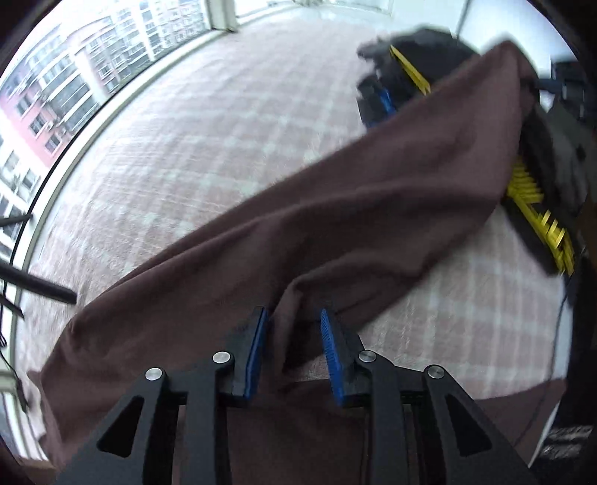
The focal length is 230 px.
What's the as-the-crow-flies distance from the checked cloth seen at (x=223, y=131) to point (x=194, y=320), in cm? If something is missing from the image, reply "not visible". My estimate is 18.0 cm.
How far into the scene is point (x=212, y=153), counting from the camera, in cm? About 18.9 cm.
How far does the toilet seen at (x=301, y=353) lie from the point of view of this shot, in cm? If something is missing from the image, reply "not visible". not visible
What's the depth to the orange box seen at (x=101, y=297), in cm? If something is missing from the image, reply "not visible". not visible
